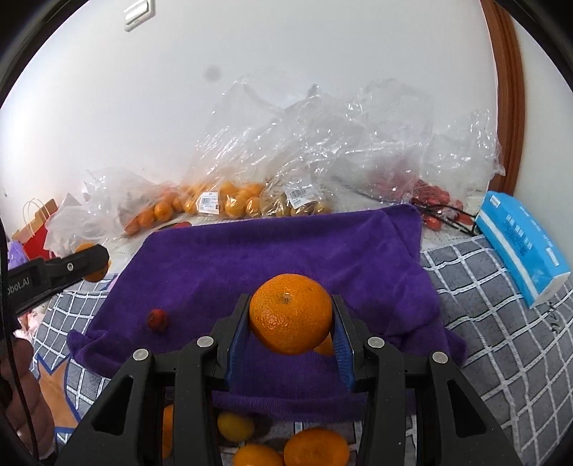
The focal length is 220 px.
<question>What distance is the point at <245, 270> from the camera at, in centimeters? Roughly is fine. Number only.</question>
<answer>25</answer>
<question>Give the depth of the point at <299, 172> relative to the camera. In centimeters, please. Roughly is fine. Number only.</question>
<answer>31</answer>
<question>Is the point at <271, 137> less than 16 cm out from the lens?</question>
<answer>No</answer>
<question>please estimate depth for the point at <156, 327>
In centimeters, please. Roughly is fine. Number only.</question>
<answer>18</answer>
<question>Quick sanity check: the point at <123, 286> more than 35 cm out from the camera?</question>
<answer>No</answer>
